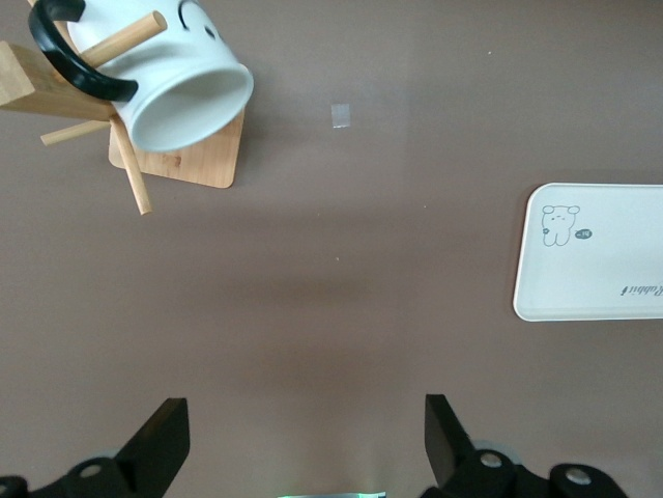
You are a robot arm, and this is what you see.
Tell me whether the hand should shift up or down, as the wrist camera sees it, to point at the black handle. Use a full sentence.
To be aimed dead at the black handle, I should move in my camera view up.
How far are the fingers' ends from the cup? Use a full sentence.
The cup sits 19.9 cm from the gripper's fingertips.
From the fingertips, how far forward (along the gripper axis) is the black handle? Use a full sentence.
Only counting the approach direction, the black handle is forward of the fingertip plane by 7.4 cm.
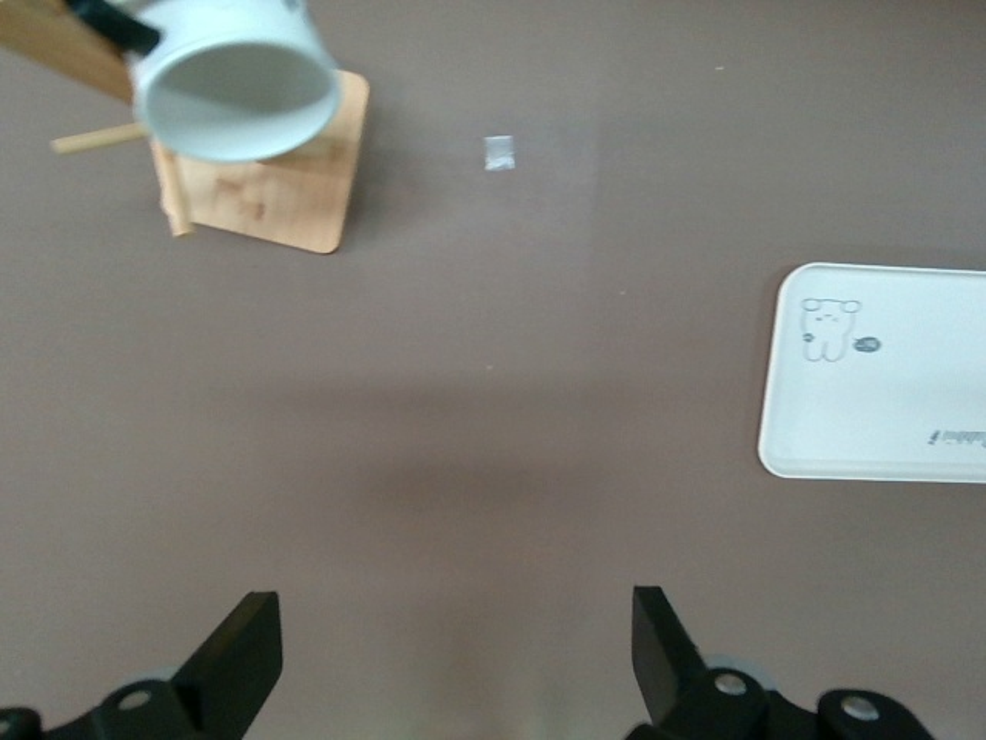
Tell me whether the hand should shift up or down, as the wrist camera sees it, to point at the black handle. Use a full sentence.
To be aimed dead at the black handle, I should move in my camera view up.
How far are the fingers' ends from the cup? Use a full sentence.
The cup sits 27.1 cm from the gripper's fingertips.
From the fingertips, how far forward (along the gripper axis) is the black handle? Use a full sentence.
Only counting the approach direction, the black handle is forward of the fingertip plane by 10.8 cm.
